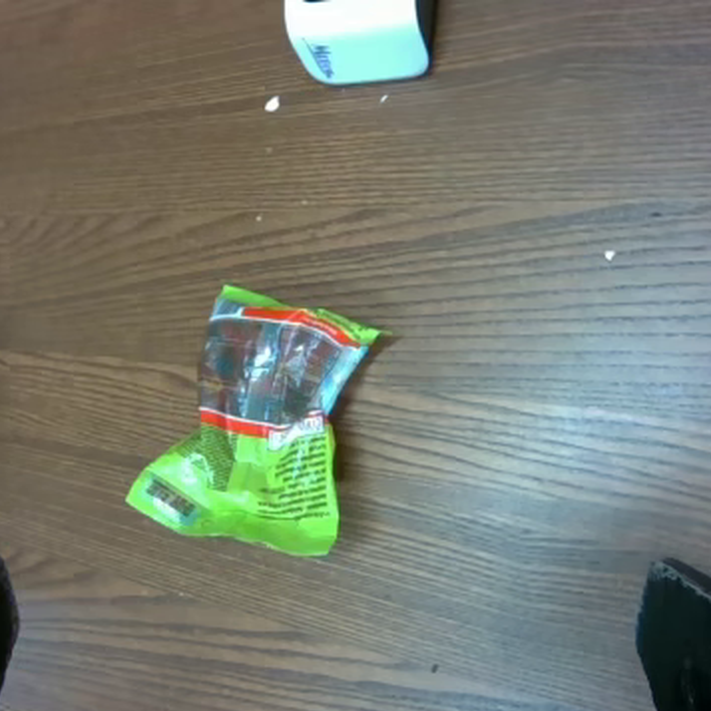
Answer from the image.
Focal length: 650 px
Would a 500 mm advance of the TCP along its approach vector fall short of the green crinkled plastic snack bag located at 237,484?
no
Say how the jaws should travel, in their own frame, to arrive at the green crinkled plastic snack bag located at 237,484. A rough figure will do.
left by 0.05 m, down by 0.17 m and forward by 0.26 m
